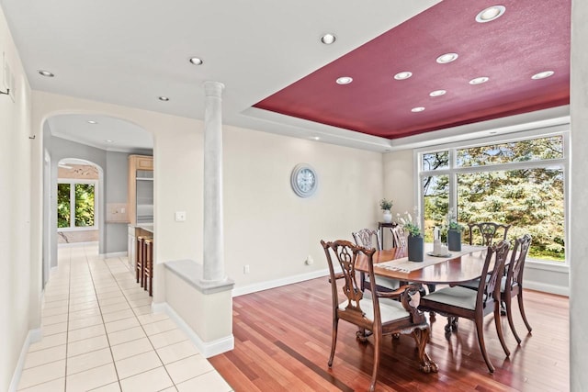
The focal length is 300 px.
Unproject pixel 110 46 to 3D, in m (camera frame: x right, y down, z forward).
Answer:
(-1.34, -1.10, 2.21)

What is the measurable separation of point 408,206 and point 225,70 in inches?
186

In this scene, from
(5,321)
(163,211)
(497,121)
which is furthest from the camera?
(497,121)

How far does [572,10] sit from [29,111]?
387 centimetres

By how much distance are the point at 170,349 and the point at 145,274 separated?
1.99 metres

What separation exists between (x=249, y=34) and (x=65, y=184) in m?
10.1

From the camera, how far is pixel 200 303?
2.81m

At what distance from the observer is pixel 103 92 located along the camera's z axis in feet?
10.0

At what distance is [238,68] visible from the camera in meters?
2.58

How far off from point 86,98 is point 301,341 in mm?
3359

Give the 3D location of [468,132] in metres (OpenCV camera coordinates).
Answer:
(2.76, -1.01, 4.79)

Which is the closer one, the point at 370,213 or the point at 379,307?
the point at 379,307

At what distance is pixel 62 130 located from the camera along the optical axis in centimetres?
558

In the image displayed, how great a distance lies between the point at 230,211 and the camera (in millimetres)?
4309

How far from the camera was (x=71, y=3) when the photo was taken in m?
1.75

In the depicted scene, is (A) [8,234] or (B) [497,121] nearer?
(A) [8,234]

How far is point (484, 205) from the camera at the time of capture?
16.8 ft

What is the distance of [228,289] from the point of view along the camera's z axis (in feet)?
9.34

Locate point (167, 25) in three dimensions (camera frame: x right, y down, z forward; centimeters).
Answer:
(-82, -111, 197)

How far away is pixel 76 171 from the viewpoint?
30.9 ft

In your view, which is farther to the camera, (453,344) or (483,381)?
(453,344)

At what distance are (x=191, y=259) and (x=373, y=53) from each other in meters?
3.16

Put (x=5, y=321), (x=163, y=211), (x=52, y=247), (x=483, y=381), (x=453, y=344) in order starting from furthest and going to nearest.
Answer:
(x=52, y=247) > (x=163, y=211) > (x=453, y=344) > (x=483, y=381) > (x=5, y=321)
